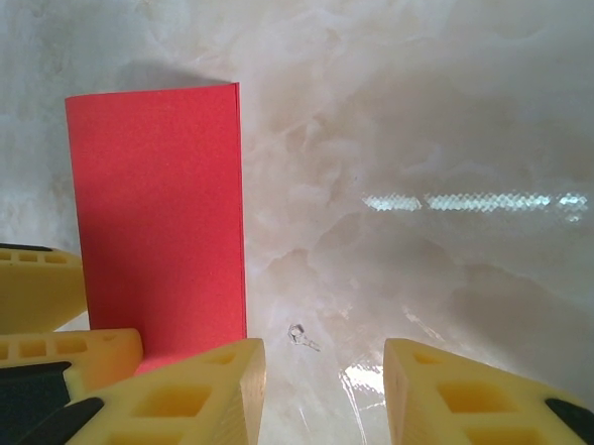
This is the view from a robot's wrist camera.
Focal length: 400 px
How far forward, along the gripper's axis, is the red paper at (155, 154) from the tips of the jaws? 0.08 m.
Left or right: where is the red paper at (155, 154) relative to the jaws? Left.
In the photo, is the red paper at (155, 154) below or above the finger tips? Above.
